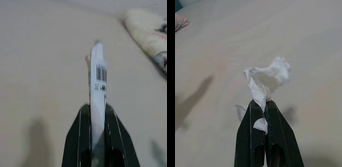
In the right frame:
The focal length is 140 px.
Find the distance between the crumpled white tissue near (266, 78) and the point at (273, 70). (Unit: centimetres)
0.8 cm
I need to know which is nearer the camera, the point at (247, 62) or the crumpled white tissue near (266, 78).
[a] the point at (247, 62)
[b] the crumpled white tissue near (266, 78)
b
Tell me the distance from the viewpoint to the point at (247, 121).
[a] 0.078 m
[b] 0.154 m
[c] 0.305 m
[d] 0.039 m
a
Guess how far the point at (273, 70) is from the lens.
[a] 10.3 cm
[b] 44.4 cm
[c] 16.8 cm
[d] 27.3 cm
a
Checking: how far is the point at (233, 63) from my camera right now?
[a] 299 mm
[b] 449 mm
a
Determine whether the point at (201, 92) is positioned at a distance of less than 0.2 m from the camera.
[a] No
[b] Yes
a
